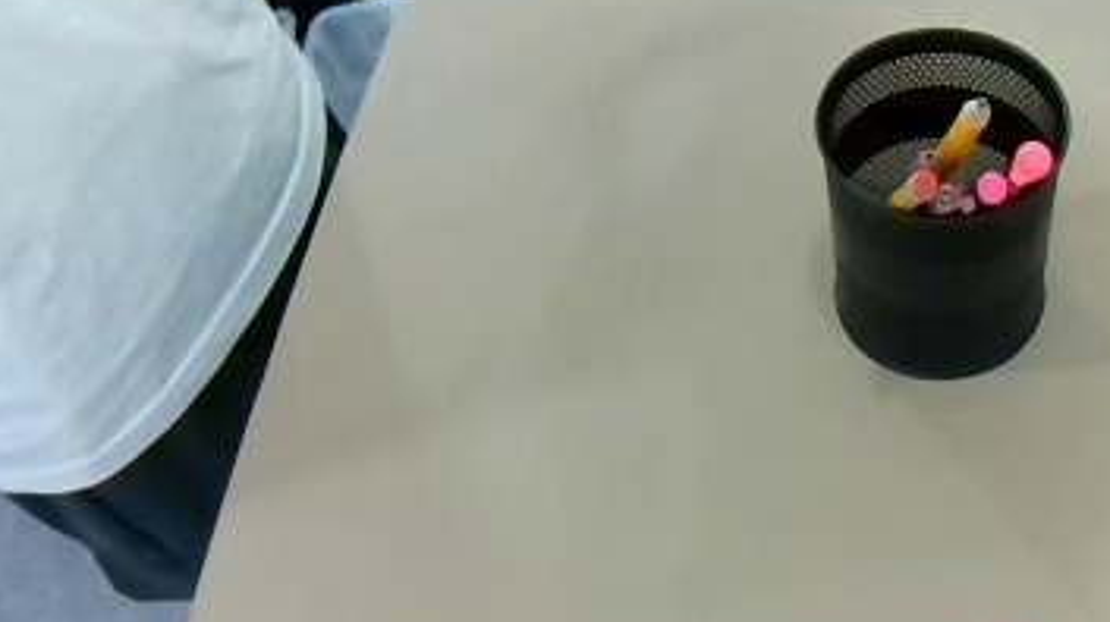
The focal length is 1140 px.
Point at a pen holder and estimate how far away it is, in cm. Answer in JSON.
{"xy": [938, 293], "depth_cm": 37.0}
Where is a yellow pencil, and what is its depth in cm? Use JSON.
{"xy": [973, 120], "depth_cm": 35.8}
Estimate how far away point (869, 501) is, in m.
0.400
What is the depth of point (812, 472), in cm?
40.9
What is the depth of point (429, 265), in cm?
49.5
